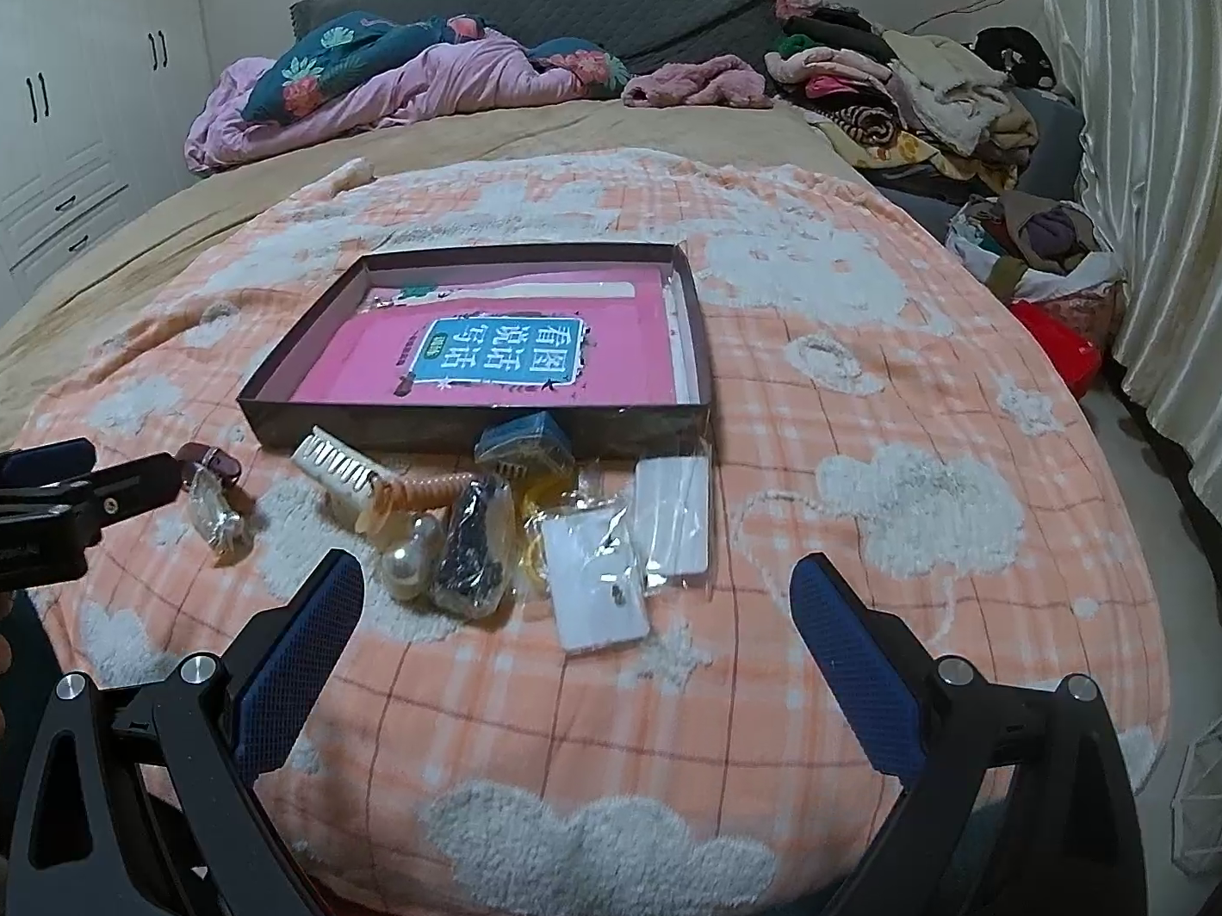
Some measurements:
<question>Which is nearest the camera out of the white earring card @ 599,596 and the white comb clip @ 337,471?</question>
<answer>the white earring card</answer>
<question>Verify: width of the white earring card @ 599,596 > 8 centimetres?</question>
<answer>no</answer>
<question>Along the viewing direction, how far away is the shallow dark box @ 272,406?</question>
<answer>0.300 metres</answer>
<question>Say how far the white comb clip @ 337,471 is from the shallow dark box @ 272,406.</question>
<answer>0.080 metres</answer>
